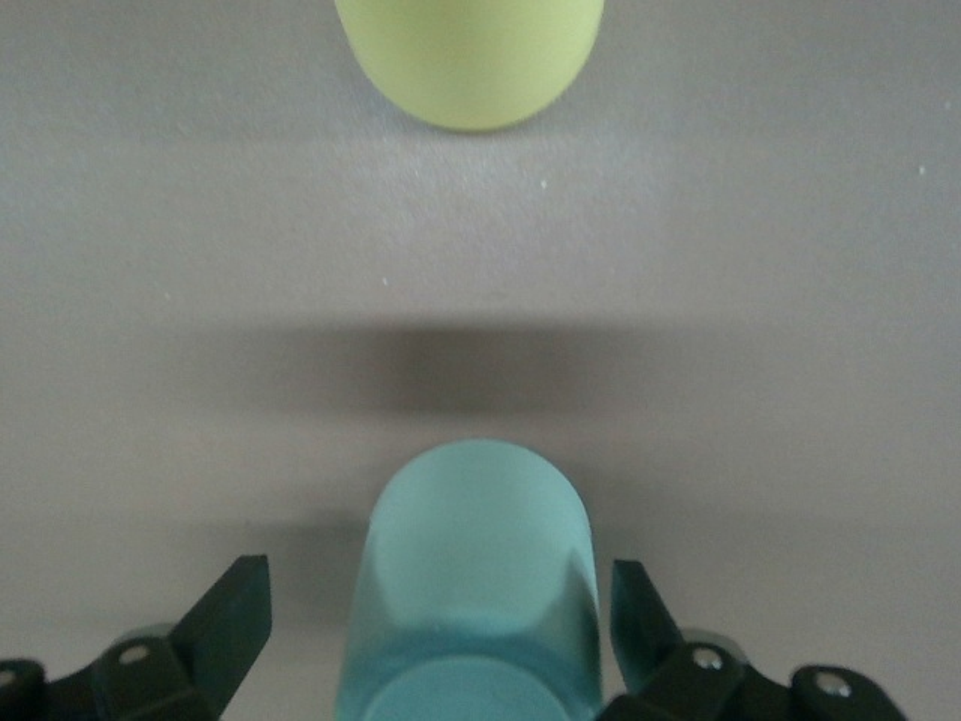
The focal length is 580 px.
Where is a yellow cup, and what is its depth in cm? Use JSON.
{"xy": [461, 63], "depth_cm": 13.2}
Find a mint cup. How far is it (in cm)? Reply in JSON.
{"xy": [475, 609], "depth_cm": 11.5}
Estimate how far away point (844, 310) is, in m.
0.180
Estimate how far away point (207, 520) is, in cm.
19.4
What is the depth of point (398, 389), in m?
0.186
